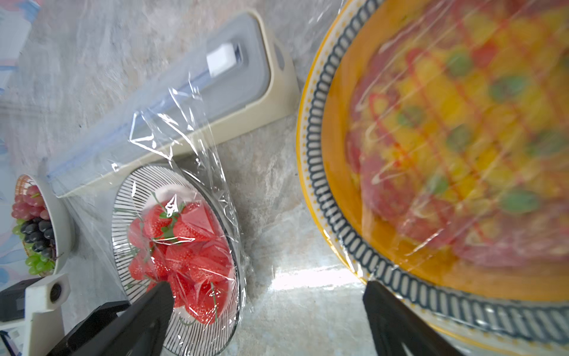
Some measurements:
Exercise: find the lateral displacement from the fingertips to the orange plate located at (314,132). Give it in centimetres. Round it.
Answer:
right by 2 centimetres
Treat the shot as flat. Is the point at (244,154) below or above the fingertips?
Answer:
above
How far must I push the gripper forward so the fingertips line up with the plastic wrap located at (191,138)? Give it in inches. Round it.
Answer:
~4 inches
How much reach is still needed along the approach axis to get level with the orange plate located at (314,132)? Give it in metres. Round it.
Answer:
~0.04 metres
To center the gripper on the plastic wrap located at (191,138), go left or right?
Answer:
left
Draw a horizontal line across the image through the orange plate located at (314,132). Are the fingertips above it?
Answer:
no
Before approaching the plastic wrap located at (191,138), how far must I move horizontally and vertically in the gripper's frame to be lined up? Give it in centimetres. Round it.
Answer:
left by 7 centimetres; up by 4 centimetres
